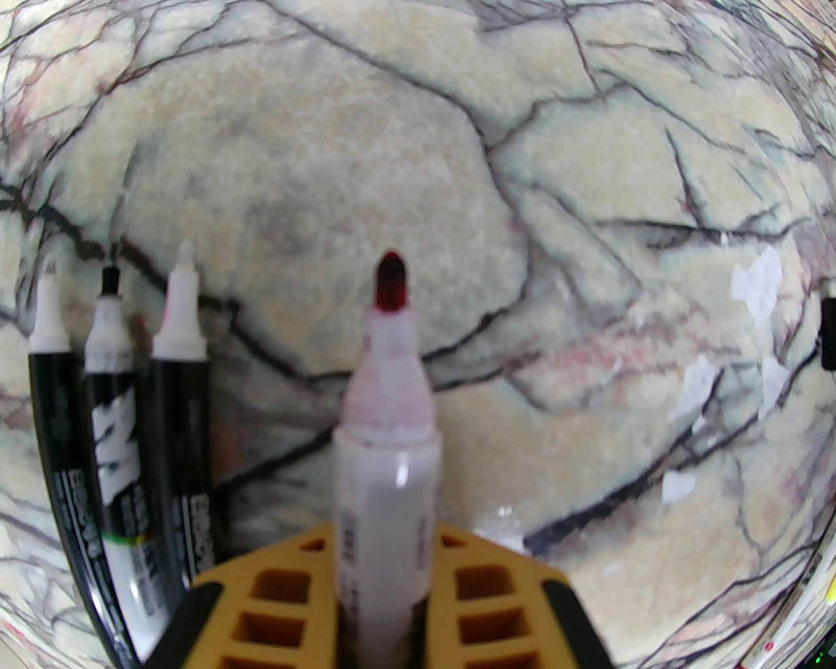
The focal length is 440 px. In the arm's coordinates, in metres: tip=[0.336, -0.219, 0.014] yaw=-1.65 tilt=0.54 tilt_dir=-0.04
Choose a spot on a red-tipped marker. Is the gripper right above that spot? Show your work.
Red-tipped marker: at (387, 419)
Spot straight below the gripper: (358, 522)
Offset right in the image ≈ 0.006 m
Offset up in the image ≈ 0.031 m
Image right, in the arm's axes = (cos(yaw), sin(yaw)) = (cos(-1.65), sin(-1.65)) = (-0.079, -0.997)
Image up, in the arm's axes = (-sin(yaw), cos(yaw)) = (0.997, -0.079)
Move = offset right * image right + offset up * image up = 0.006 * (-0.079, -0.997) + 0.031 * (0.997, -0.079) = (0.030, -0.008) m
Target = tip + move = (0.336, -0.219) + (0.030, -0.008) = (0.366, -0.227) m
Distance to move = sqrt(0.030^2 + (-0.008)^2) = 0.031 m
Lined up (within 0.02 m)? 0.031 >= 0.02, so no
